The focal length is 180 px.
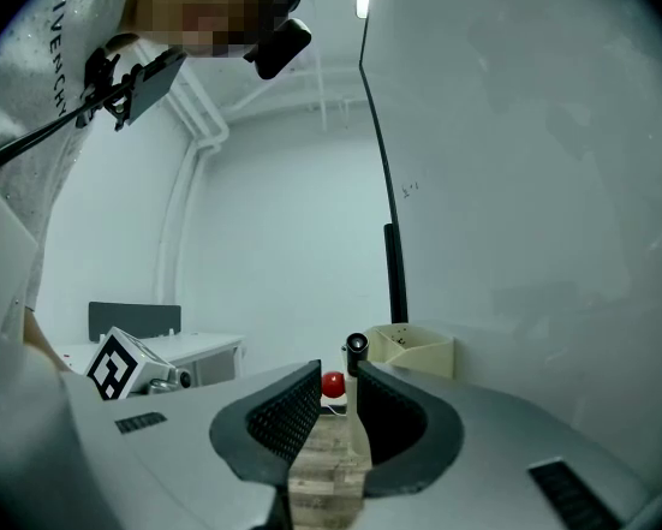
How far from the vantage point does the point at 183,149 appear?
1.513 meters

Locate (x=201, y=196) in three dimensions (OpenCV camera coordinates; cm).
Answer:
(-155.8, -82.4, 184.8)

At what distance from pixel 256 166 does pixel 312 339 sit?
78.38 inches

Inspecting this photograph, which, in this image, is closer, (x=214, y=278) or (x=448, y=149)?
(x=448, y=149)

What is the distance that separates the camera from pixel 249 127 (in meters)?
2.039

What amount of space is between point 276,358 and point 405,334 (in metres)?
1.659

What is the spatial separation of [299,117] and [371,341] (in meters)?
2.770

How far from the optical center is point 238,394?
0.061 meters

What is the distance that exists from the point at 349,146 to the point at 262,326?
2.151 meters

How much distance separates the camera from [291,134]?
196.1 cm

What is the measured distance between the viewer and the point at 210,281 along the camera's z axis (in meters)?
1.707

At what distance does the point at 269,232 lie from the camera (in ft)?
5.744

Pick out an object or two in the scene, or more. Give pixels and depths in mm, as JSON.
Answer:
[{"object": "beige holder", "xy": [422, 347], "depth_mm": 140}, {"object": "whiteboard marker", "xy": [356, 347], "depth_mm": 124}]

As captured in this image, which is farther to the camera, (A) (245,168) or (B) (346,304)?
(A) (245,168)

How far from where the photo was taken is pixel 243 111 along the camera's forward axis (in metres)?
1.805

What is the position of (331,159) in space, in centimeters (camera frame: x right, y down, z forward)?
(-0.4, -117.8, 185.7)

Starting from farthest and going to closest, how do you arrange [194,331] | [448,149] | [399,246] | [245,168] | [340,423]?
[245,168]
[194,331]
[340,423]
[399,246]
[448,149]

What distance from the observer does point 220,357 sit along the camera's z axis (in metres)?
1.502
